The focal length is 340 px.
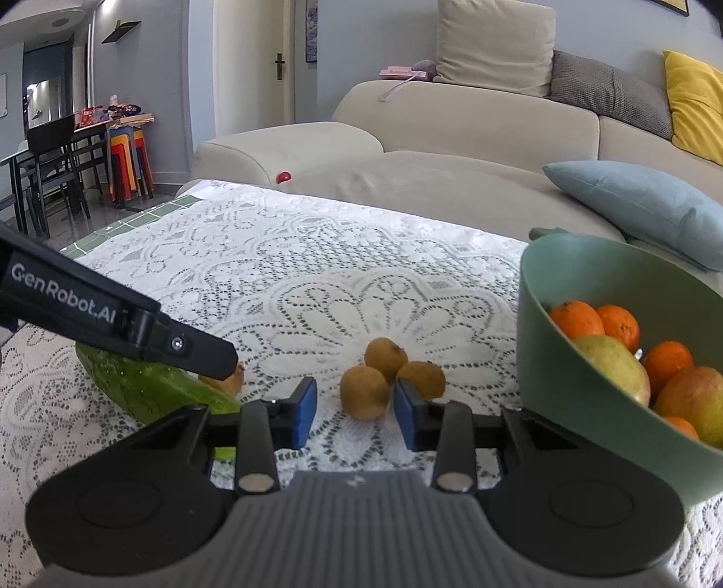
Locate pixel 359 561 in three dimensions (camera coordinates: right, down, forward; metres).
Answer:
(0.000, 0.036, 0.038)

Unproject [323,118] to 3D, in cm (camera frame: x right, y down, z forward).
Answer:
(-15.9, -88.5, 143.3)

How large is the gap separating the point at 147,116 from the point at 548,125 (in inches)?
98.75

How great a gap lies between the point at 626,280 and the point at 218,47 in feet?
8.553

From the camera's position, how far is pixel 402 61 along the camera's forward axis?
1124mm

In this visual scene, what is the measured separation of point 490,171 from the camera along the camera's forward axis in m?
0.706

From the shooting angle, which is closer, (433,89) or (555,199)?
(555,199)

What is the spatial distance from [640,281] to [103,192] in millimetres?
3582

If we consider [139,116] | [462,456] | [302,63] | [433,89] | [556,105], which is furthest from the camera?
[302,63]

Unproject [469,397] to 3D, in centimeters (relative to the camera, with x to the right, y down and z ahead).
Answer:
(6.6, 5.4, 18.5)

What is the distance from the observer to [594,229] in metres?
0.468

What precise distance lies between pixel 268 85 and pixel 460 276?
9.127ft

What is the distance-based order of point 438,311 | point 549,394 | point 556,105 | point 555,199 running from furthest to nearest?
point 556,105 → point 555,199 → point 438,311 → point 549,394

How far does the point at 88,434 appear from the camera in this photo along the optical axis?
143 mm

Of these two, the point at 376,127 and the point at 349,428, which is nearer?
the point at 349,428

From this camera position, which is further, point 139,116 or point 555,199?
point 139,116

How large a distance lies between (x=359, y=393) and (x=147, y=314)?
0.355 ft

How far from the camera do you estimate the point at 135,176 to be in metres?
2.001

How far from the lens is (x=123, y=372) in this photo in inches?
5.63

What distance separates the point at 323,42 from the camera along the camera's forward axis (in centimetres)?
123.3

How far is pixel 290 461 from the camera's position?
0.149 m

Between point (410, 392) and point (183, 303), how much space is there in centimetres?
22.4

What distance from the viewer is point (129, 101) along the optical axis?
1.969 metres
